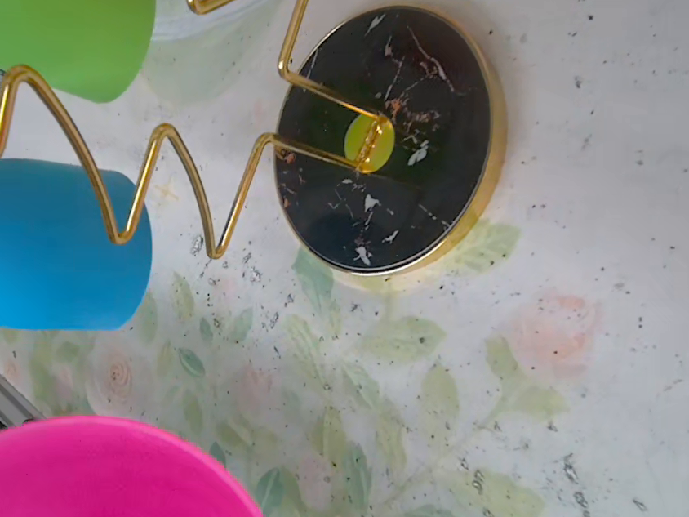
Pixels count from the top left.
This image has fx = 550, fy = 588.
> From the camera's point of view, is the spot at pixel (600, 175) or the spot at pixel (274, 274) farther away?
The spot at pixel (274, 274).
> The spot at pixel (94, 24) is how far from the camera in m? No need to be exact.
0.26 m.
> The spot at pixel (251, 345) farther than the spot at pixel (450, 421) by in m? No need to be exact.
0.09 m.
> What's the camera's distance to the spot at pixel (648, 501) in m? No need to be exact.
0.28 m.
